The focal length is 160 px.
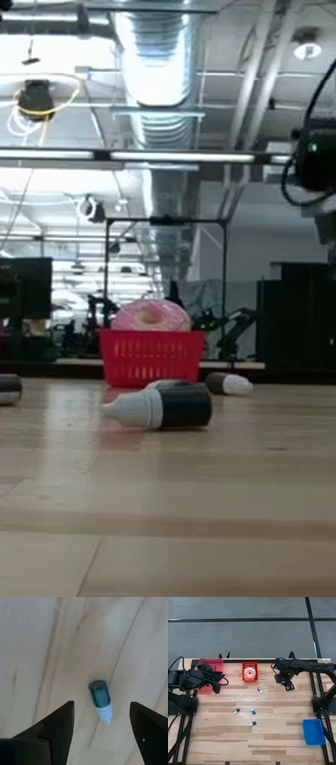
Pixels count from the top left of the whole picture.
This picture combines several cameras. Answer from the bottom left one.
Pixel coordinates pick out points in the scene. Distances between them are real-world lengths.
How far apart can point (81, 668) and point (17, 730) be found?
0.099 meters

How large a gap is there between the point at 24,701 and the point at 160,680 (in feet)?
0.496

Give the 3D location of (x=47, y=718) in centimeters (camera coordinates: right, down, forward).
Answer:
(-1.8, 1.9, 7.8)

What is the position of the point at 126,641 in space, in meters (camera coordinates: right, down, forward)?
(0.043, -0.040, 0.157)

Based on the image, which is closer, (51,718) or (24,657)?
(51,718)

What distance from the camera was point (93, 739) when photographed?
0.187m

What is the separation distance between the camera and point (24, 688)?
0.162m

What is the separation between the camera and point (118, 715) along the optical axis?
7.11 inches

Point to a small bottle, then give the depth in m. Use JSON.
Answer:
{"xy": [101, 700], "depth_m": 0.152}

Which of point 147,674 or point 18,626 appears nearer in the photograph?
point 18,626

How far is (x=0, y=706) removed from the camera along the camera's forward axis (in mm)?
166

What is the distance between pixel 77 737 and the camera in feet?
0.604

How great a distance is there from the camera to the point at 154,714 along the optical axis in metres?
0.082

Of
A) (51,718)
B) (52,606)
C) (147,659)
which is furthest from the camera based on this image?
(147,659)

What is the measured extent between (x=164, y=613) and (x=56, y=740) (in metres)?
0.156

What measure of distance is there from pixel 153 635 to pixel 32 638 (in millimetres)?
120

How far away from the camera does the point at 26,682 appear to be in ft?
0.528

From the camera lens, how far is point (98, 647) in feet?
0.514
